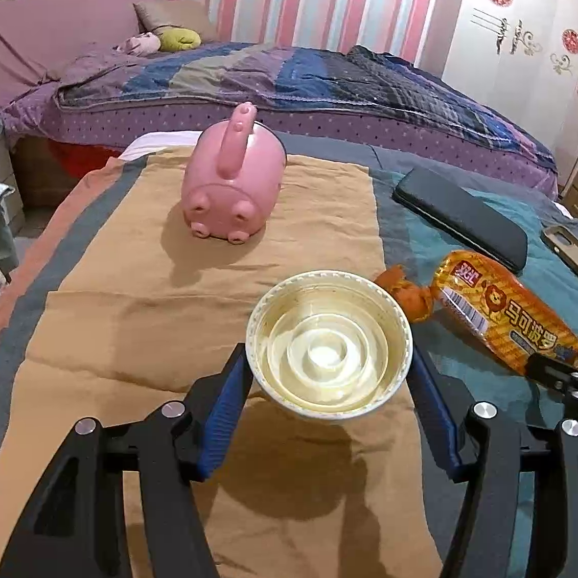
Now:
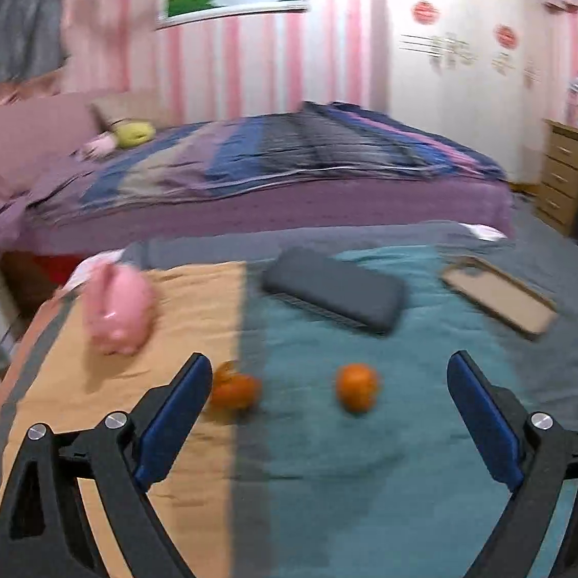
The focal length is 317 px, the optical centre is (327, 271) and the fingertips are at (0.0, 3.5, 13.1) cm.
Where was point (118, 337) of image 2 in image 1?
[244, 210]
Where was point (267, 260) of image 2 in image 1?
[392, 173]
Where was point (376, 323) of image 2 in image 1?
[513, 262]
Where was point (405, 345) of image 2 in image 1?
[533, 288]
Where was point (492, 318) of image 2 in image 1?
out of view
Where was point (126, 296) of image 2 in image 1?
[259, 161]
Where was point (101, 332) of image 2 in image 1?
[218, 201]
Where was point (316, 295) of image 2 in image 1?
[455, 220]
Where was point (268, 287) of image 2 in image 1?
[401, 200]
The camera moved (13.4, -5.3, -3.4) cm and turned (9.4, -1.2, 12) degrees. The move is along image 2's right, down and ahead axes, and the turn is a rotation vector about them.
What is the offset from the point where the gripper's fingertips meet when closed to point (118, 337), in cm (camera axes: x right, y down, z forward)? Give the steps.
In image 1: (244, 210)
Lens distortion: too large to triangulate
Estimated depth: about 23.5 cm
Right of the camera: about -18.8 cm
Down from the camera: about 6.0 cm
From the fingertips = (right, down, depth) - fingertips = (-18.8, 6.0, 23.5) - (0.0, 3.5, 13.1) = (-18.8, 2.5, 10.4) cm
Between the fingers? no
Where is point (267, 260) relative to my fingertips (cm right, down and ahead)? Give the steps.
In image 1: (392, 173)
Lens distortion: small
Without the rotation = (392, 173) rotated by (-9.4, 1.2, -12) degrees = (380, 216)
Parallax in x = 380 - 267 = 113 px
Pixels from centre = 380 - 327 = 53 px
Depth = (focal length * move right - pixels from centre * move ahead) / parallax = (317 * 13.4 - 53 * (-3.4)) / 113 = (4247.8 - (-180.2)) / 113 = 4428 / 113 = 39.2 cm
Right of the camera = (x - centre x) * depth / focal length = (267 - 327) * 39.2 / 317 = -7.4 cm
Down from the camera = (y - centre y) * depth / focal length = (260 - 271) * 39.2 / 317 = -1.4 cm
From the fingertips = (right, down, depth) - fingertips = (-7.4, -1.4, 39.2) - (0.0, 3.5, 13.1) = (-7.4, -4.9, 26.1) cm
Between the fingers? no
